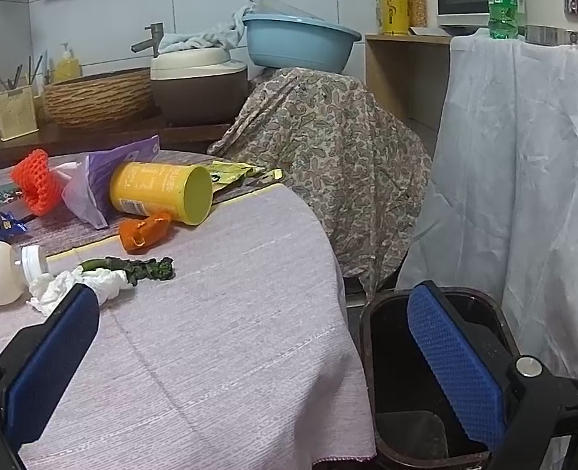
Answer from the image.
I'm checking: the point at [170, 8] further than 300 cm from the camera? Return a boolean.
false

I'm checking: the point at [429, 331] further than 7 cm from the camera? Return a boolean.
true

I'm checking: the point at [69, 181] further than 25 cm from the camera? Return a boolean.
true

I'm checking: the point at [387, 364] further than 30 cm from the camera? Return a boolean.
true

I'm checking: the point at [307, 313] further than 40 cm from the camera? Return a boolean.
false

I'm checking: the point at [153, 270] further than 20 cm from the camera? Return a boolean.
true

